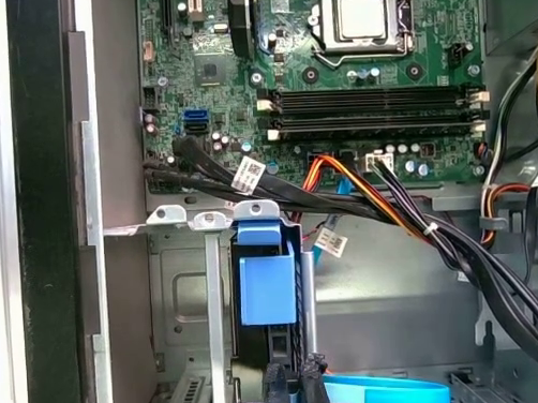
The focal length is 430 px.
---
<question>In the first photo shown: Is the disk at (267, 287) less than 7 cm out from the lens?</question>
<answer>no</answer>
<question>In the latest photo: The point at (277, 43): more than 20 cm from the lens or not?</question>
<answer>yes</answer>
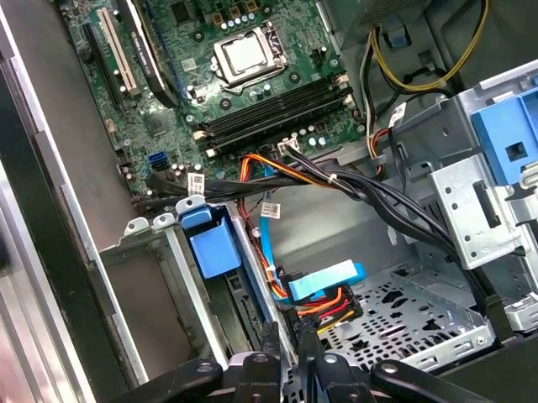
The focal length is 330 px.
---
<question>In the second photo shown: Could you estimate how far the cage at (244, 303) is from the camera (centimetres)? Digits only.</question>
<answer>19.9</answer>
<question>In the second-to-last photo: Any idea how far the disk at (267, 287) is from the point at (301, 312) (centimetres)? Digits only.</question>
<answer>2.1</answer>
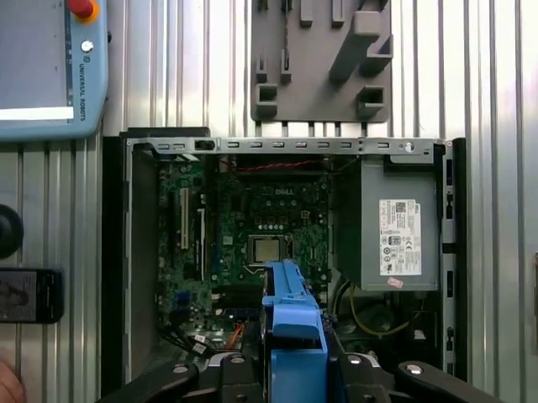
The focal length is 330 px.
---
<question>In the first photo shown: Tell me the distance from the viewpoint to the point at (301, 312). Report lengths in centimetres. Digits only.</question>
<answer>17.1</answer>
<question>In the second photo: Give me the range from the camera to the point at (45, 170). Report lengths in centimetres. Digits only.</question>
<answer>17.6</answer>
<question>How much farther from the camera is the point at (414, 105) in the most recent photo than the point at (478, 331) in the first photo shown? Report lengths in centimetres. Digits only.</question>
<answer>23.9</answer>
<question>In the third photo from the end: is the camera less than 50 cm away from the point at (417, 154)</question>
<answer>yes</answer>
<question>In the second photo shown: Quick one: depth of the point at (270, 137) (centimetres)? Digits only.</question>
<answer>32.9</answer>
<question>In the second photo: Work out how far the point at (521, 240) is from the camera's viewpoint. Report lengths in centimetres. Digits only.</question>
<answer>19.2</answer>
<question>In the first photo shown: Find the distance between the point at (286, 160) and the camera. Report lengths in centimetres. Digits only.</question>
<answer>30.1</answer>
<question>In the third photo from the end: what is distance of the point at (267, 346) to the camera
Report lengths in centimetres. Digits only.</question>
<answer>16.5</answer>
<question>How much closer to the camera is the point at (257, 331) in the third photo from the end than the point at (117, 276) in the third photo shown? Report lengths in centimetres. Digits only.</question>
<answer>15.8</answer>
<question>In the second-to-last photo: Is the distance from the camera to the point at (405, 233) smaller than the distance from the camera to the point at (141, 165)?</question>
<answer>yes</answer>
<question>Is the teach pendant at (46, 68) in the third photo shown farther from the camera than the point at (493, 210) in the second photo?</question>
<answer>yes</answer>
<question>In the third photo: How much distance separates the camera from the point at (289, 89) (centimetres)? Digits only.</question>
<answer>49.2</answer>
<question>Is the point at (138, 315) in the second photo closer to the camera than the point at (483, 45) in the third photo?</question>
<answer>yes</answer>
